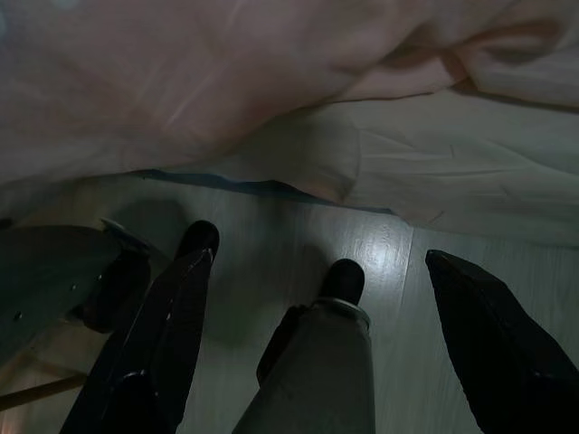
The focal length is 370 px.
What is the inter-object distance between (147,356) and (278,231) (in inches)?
22.94

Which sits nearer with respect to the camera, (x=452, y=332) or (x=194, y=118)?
(x=452, y=332)

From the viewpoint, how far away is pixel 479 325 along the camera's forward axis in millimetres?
80

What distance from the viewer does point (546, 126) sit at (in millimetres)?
183

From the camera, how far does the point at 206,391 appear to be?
0.67 m

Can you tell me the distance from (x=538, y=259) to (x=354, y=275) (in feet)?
1.01

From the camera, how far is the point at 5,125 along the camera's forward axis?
16.6 centimetres

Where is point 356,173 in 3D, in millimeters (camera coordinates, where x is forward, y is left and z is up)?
(235, -45, 26)

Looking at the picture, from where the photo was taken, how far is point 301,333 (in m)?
0.24

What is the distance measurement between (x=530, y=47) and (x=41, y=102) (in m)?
0.20

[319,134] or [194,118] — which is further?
[319,134]

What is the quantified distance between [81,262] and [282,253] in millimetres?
388

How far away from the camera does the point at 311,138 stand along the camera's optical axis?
21.6 centimetres

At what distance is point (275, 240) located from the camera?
25.56 inches

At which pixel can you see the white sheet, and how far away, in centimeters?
(469,172), 20.8 centimeters

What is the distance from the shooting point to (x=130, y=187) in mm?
697

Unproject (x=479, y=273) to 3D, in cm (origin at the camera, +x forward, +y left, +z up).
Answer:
(9.0, -4.8, -1.5)

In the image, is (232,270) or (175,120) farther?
(232,270)
